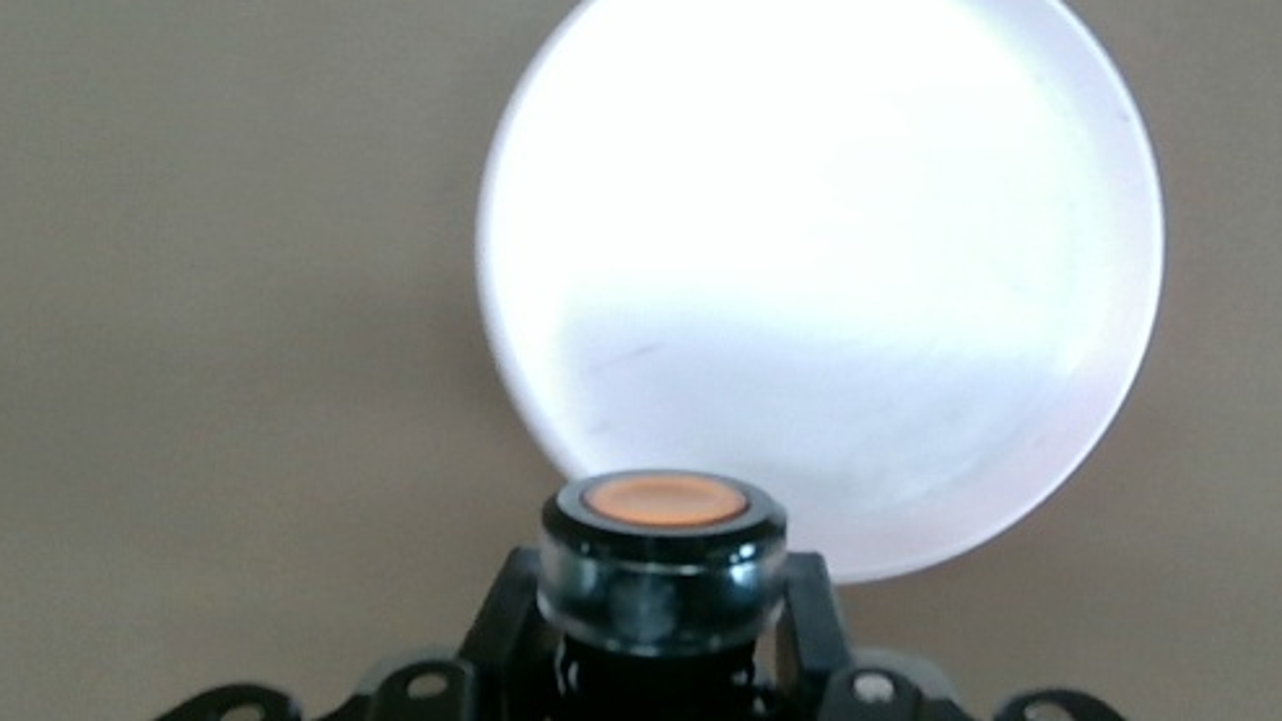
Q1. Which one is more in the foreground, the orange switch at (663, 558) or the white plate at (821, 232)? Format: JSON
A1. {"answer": "orange switch"}

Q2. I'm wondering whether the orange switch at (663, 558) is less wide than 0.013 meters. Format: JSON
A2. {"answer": false}

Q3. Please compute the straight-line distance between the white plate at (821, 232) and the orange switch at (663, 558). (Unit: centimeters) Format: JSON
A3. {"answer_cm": 17.6}

